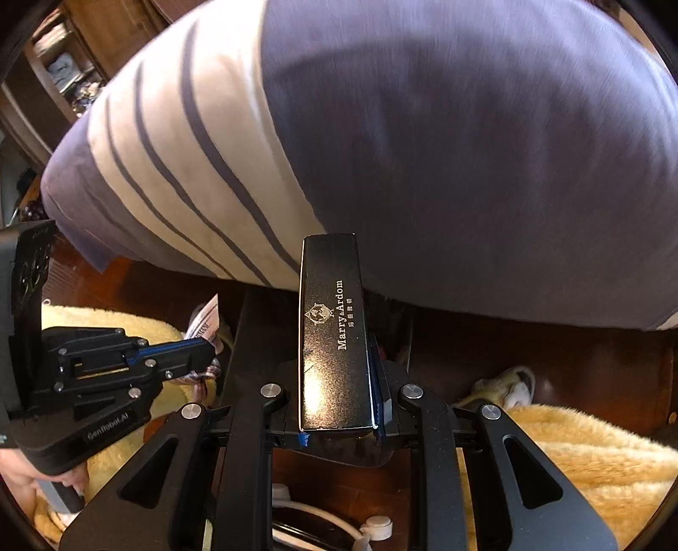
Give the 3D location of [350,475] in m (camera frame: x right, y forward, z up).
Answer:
(0.022, 0.373, -0.356)

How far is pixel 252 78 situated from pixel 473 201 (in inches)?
4.42

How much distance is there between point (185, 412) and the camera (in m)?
0.062

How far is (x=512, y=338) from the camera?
1.299 ft

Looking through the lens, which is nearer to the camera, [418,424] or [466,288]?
[418,424]

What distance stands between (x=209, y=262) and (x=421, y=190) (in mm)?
244

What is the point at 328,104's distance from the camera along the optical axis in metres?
0.084

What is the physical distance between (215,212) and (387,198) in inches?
4.82

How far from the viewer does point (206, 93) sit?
8.9cm

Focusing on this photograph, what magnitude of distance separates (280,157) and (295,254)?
96 millimetres

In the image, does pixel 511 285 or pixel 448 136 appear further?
pixel 511 285

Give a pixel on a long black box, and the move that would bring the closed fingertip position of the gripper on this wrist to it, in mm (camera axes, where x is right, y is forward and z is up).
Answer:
(333, 322), offset (-3, -48, 23)

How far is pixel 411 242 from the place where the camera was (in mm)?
151

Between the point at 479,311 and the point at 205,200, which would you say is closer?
the point at 205,200

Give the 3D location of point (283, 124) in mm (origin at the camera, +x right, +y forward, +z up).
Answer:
(-23, 96, 66)

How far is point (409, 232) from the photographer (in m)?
0.142

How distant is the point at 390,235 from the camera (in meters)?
0.149

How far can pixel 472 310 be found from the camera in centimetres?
21.7
